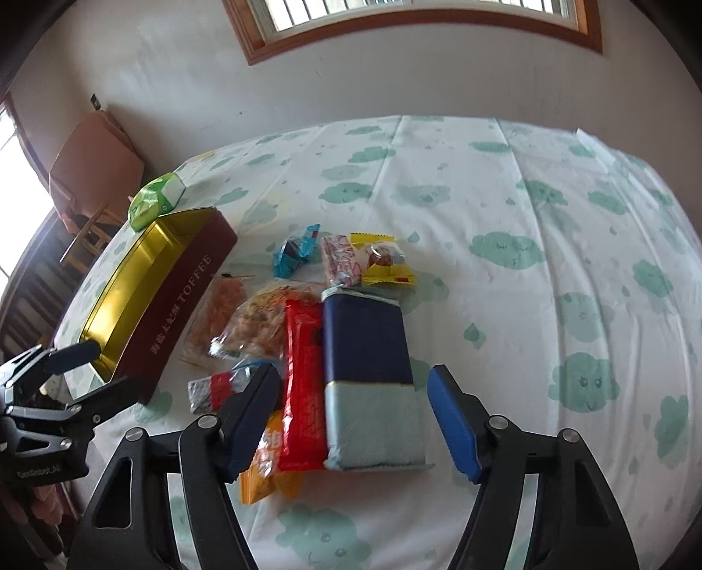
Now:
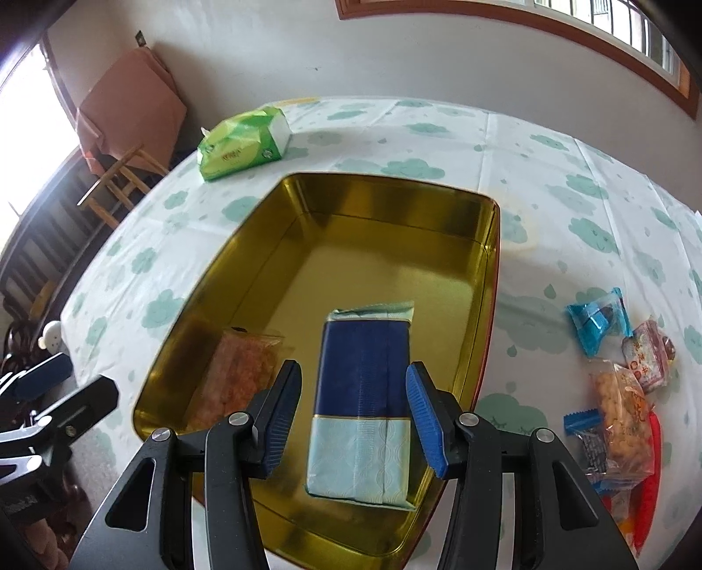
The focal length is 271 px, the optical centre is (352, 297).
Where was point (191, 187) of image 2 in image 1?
[128, 238]
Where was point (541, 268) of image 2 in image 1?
[274, 234]
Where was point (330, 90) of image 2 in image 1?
[256, 130]
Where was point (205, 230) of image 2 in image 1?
hidden
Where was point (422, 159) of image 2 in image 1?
[241, 187]
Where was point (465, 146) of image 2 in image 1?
[278, 164]
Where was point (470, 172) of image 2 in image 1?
[266, 184]
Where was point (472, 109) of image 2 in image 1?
[312, 128]
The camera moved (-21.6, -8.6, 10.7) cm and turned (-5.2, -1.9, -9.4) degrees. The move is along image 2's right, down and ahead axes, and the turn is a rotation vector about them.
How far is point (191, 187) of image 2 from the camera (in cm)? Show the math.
Same point in image 1: (128, 238)
Lens distortion: too large to triangulate
Depth by eye: about 36.0 cm
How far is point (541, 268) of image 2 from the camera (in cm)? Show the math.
Same point in image 1: (274, 234)
Lens distortion: too large to triangulate
Depth by eye: about 17.9 cm
